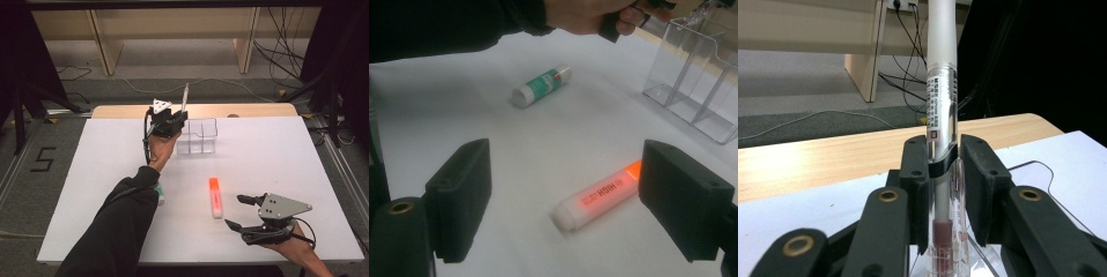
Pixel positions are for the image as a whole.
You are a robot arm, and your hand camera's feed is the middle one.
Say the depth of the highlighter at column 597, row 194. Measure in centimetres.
21.1 centimetres
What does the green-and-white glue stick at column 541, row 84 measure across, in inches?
1.0 inches
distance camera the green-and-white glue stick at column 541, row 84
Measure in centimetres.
31.7 centimetres
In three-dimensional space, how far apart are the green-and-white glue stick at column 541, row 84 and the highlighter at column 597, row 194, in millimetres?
164 millimetres
